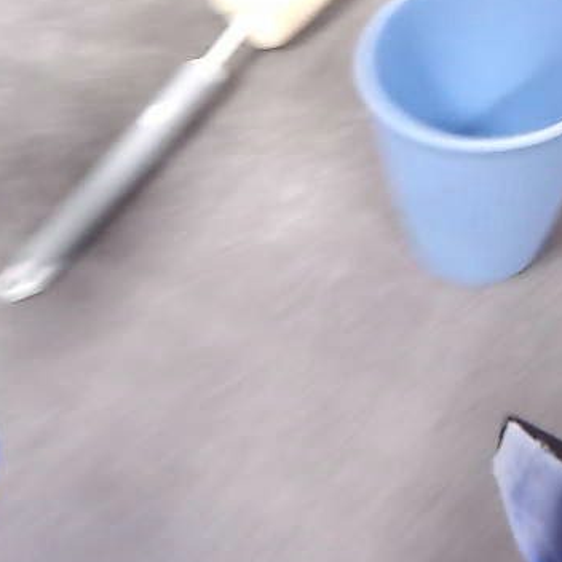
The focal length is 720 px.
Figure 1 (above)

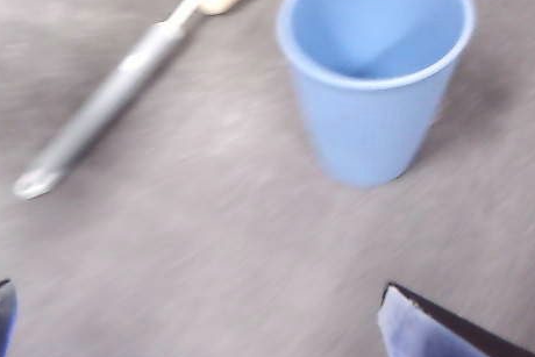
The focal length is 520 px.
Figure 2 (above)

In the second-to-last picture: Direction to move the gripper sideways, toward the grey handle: left.
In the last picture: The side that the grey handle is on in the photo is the left.
